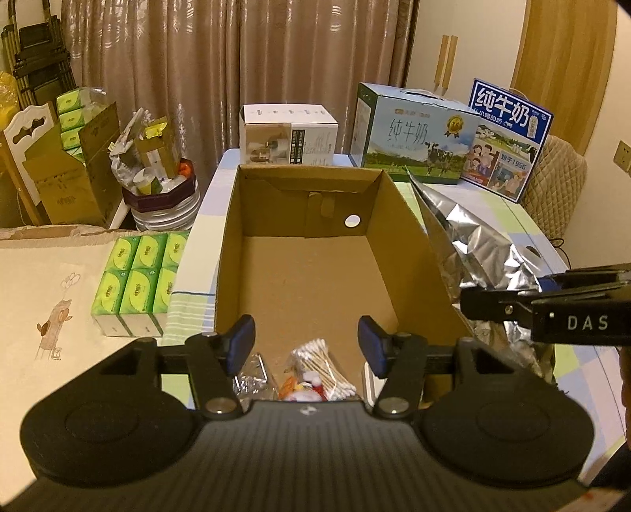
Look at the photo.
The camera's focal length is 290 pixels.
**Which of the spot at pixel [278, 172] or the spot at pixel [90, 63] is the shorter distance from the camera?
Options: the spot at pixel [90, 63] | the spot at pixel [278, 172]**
the spot at pixel [278, 172]

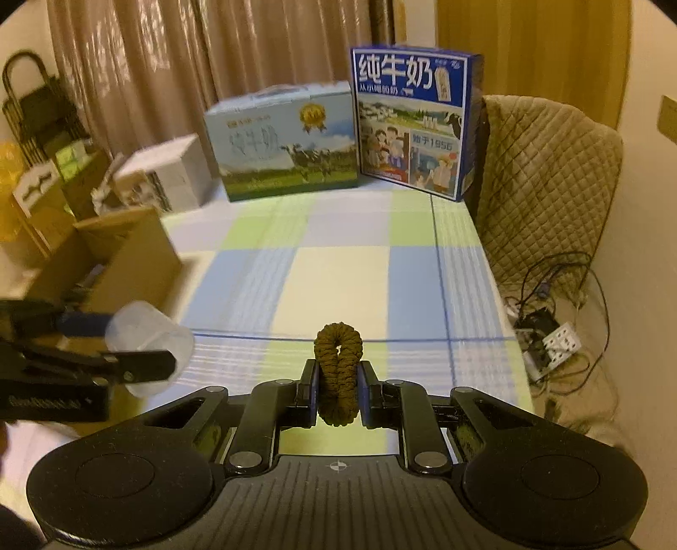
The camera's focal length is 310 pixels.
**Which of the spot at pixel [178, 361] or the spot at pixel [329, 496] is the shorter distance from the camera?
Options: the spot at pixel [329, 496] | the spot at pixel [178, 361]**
the spot at pixel [329, 496]

